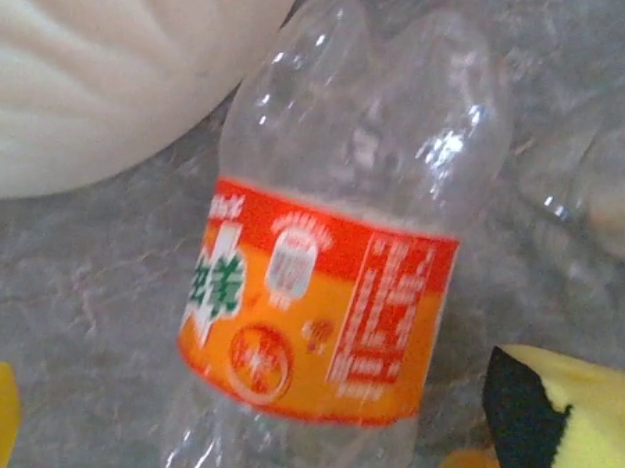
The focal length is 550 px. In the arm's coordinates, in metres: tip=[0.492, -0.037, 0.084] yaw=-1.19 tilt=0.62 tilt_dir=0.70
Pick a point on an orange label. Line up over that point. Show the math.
Orange label: pixel (321, 311)
Going straight down, the gripper lands at: (264, 360)
Offset right in the image ~ 0.011 m
Offset up in the image ~ 0.009 m
Image right, in the arm's axes = (cos(yaw), sin(yaw)) = (cos(-1.19), sin(-1.19)) = (0.372, -0.928)
Image up, in the arm's axes = (-sin(yaw), cos(yaw)) = (0.928, 0.372)
Move = offset right * image right + offset up * image up = 0.011 * (0.372, -0.928) + 0.009 * (0.928, 0.372) = (0.012, -0.007) m
Target = tip + move = (0.492, -0.037) + (0.012, -0.007) = (0.504, -0.044) m
Distance to move = sqrt(0.012**2 + (-0.007)**2) = 0.014 m
Lined up already (within 0.02 m)? 0.014 < 0.02, so yes
